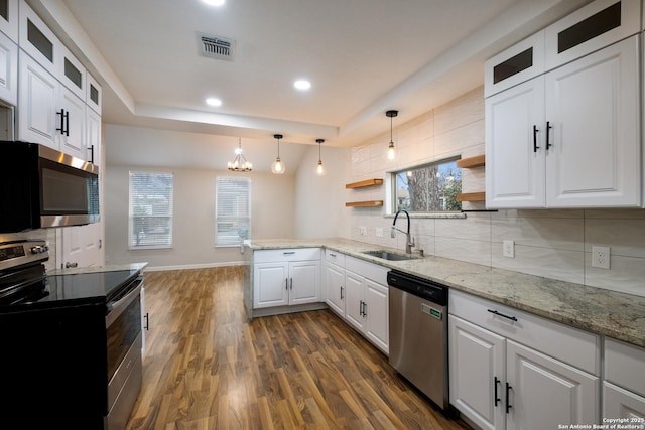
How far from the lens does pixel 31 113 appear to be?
4.88ft

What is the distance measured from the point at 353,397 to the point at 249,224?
18.3 feet

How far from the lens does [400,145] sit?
10.6 ft

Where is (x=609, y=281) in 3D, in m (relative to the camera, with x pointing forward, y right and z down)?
(1.50, 1.58, 0.37)

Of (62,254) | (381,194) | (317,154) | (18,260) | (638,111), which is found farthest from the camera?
(317,154)

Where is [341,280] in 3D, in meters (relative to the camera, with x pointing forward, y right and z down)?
(3.22, 0.22, 0.77)

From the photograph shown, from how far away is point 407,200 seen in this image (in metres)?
3.28

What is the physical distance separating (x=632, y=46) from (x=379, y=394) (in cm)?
239

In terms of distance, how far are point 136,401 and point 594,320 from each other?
8.72 feet

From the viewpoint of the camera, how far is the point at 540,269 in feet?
5.95

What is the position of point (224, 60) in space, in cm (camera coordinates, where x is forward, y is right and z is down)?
(215, -78, -122)

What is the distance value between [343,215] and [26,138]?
3.73 m

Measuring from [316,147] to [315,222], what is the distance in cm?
159

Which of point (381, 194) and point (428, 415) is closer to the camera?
point (428, 415)

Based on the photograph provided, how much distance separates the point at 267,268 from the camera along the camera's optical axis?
3418 mm

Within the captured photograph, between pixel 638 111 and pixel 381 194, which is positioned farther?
pixel 381 194

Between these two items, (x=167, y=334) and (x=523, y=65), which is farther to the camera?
(x=167, y=334)

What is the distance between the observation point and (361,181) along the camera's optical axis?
3918 millimetres

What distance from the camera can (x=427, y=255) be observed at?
110 inches

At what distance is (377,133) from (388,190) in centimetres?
77

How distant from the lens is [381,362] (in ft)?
7.97

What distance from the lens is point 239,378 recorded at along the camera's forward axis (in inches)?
86.1

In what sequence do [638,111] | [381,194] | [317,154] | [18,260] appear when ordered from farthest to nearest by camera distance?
[317,154], [381,194], [18,260], [638,111]
